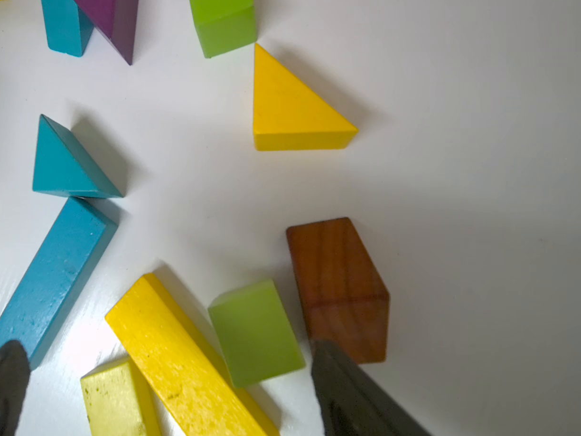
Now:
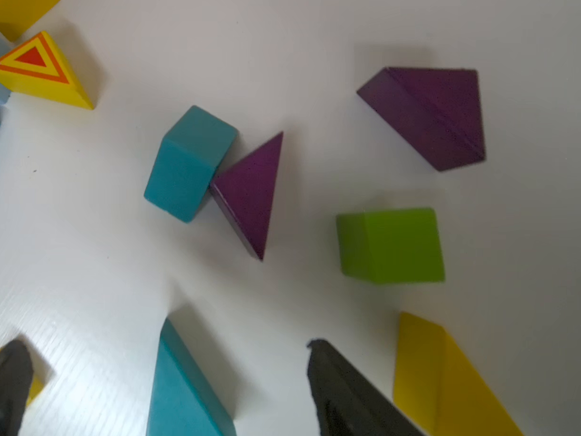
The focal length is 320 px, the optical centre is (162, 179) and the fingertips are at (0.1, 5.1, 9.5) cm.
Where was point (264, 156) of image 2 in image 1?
out of view
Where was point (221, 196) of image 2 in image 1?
[82, 9]
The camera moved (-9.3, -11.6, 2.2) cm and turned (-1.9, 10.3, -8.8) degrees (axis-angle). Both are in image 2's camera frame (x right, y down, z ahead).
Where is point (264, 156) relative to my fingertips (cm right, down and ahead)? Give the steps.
Match in image 1: out of view, so can't triangulate
Estimated depth ~ 15.1 cm
Right of the camera = (x - centre x) * depth / focal length = (264 - 162) * 15.1 / 320 = 4.8 cm
Down from the camera = (y - centre y) * depth / focal length = (156 - 179) * 15.1 / 320 = -1.1 cm
From the fingertips = (right, down, depth) - fingertips = (4.8, -1.1, 15.1) - (0.1, 5.1, 9.5) = (4.7, -6.2, 5.6) cm
Between the fingers? no
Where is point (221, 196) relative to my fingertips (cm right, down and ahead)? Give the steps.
Match in image 1: (82, 9)
Lens distortion: small
With the camera's turn undone = (82, 9) rotated by (1.9, -10.3, 8.8) degrees = (46, -31)
Parallax in y = -31 - 196 = -227 px
Pixels from centre = -31 - 179 = -210 px
Depth = (focal length * move down - pixels from centre * move ahead) / parallax = (320 * (-11.6) - (-210) * 2.2) / (-227) = (-3712 - (-462)) / (-227) = -3250 / (-227) = 14.3 cm
Right of the camera = (x - centre x) * depth / focal length = (221 - 162) * 14.3 / 320 = 2.6 cm
Down from the camera = (y - centre y) * depth / focal length = (196 - 179) * 14.3 / 320 = 0.8 cm
From the fingertips = (right, down, depth) - fingertips = (2.6, 0.8, 14.3) - (0.1, 5.1, 9.5) = (2.5, -4.3, 4.8) cm
Between the fingers? no
